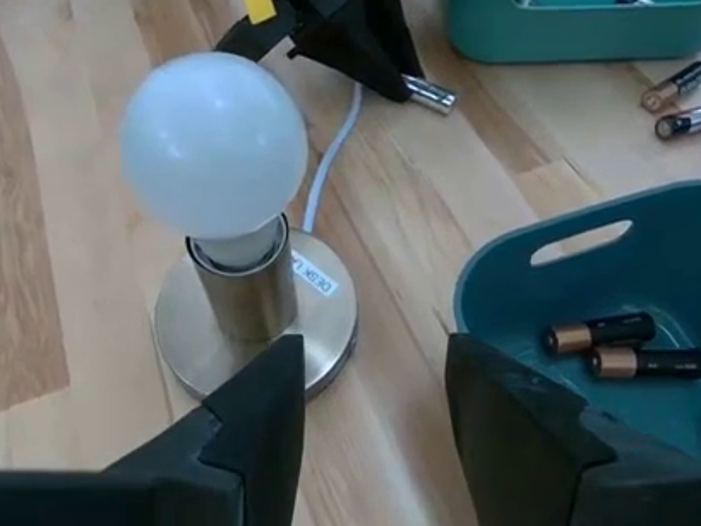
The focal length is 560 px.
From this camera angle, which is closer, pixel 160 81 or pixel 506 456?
pixel 506 456

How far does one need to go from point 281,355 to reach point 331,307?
172 millimetres

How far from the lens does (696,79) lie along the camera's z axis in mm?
365

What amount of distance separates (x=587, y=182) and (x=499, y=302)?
0.132 metres

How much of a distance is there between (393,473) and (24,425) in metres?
0.171

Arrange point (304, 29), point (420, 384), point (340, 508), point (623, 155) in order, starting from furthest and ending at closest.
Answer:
point (623, 155) > point (304, 29) > point (420, 384) > point (340, 508)

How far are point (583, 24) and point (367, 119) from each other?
0.145 metres

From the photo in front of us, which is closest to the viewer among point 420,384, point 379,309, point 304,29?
point 420,384

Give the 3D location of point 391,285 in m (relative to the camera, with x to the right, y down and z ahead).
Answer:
(0.021, 0.012, 0.292)

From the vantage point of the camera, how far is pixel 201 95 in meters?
0.153

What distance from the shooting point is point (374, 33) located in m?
0.338

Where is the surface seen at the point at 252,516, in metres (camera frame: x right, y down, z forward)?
(-0.011, 0.029, 0.063)

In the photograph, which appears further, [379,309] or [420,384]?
[379,309]

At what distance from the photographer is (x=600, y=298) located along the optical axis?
10.66 inches

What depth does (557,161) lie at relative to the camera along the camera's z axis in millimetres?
339

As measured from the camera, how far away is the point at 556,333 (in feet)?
0.866

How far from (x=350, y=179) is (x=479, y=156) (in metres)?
0.080

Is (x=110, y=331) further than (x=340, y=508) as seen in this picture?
Yes

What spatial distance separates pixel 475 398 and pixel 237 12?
0.407 meters

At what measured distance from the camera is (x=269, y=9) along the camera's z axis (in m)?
0.288

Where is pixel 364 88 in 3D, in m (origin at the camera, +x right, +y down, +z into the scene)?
(0.009, -0.117, 0.372)

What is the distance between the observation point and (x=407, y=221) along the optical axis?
1.031 ft

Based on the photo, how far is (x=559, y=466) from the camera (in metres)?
0.064
